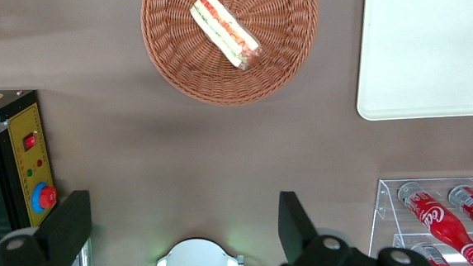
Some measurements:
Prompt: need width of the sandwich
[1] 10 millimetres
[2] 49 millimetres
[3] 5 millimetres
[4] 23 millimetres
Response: [2] 49 millimetres

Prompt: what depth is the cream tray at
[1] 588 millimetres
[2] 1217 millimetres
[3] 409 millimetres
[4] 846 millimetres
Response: [1] 588 millimetres

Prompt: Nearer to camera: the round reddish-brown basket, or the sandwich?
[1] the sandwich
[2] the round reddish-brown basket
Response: [1] the sandwich

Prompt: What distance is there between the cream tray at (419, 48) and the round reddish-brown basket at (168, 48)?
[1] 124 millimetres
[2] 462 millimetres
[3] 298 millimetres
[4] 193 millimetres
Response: [2] 462 millimetres

